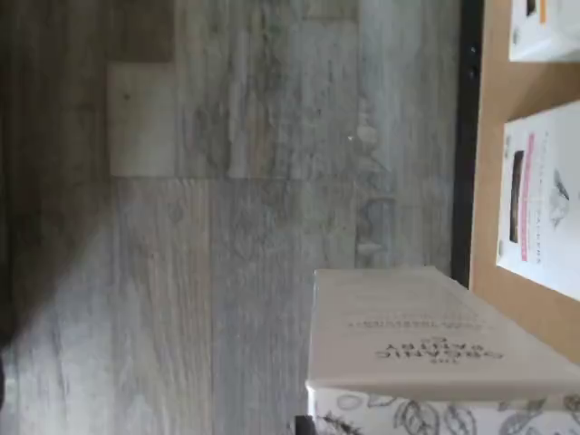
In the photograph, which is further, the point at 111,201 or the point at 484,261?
the point at 111,201

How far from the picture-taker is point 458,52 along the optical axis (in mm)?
524

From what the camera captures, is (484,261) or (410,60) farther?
(410,60)

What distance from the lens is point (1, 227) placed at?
1.760 feet

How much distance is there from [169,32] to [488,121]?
30.3 cm

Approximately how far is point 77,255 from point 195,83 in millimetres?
203

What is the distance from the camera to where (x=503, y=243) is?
1.477ft

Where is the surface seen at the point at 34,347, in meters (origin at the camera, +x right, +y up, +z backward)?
(-0.261, -0.119, -0.547)

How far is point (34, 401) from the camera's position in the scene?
55.2cm

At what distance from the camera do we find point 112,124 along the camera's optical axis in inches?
20.76

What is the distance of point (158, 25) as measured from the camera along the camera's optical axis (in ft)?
1.706

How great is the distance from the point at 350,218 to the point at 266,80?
156 millimetres

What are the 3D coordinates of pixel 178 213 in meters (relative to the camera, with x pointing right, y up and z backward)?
(-0.116, 0.014, -0.534)

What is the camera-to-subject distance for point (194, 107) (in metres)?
0.526

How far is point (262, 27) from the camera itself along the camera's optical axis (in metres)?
0.521

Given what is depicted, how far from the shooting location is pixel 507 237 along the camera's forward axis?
0.442 m

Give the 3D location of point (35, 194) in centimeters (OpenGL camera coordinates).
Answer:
(-25.4, 3.2, -53.3)

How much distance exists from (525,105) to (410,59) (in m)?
0.121

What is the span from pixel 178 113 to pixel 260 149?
86 mm

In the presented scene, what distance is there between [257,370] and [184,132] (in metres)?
0.245

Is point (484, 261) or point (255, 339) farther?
point (255, 339)
